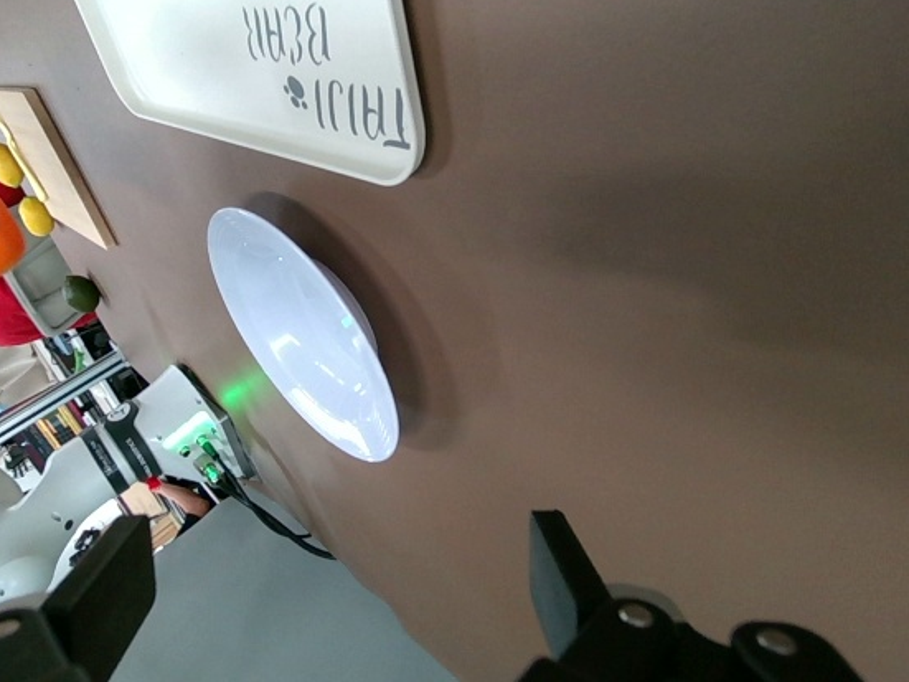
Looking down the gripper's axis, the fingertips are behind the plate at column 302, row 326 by 36 centimetres.
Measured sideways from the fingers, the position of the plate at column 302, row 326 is 5 centimetres left.
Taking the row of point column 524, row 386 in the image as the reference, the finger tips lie below it.
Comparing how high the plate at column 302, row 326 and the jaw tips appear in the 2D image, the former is higher.
